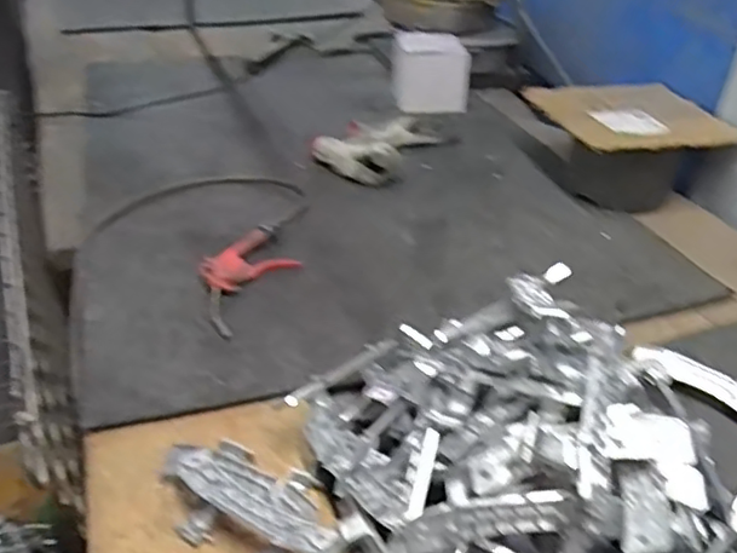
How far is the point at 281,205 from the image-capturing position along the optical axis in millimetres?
1077

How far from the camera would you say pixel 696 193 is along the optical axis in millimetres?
1153

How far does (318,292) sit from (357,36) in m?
1.05

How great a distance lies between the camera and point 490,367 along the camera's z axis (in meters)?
0.53

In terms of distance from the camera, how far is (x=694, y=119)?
1.02 m

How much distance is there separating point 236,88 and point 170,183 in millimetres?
328

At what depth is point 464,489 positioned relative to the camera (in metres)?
0.50

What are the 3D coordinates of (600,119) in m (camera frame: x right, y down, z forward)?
(0.372, -0.252, 1.094)

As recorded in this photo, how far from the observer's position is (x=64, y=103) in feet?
4.65

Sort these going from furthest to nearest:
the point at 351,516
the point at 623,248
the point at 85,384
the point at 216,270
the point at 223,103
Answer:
the point at 223,103 > the point at 623,248 > the point at 216,270 > the point at 85,384 > the point at 351,516

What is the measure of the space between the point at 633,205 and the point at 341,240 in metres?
0.49

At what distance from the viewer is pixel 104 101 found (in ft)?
4.72

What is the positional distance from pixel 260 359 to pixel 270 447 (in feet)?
0.39

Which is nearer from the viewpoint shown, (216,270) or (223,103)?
(216,270)

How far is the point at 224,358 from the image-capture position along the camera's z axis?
77.1 centimetres

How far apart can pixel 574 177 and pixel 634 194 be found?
10.1 centimetres

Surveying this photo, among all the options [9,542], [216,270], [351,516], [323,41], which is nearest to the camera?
[351,516]

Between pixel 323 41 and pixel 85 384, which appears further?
pixel 323 41

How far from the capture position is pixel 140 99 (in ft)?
4.89

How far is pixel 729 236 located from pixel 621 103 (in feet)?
0.88

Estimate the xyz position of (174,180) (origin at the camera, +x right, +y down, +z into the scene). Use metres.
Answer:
(-0.300, -0.148, 1.118)

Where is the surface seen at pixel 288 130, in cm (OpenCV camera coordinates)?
(-15.3, -28.4, 137.6)

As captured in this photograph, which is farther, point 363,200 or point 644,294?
point 363,200
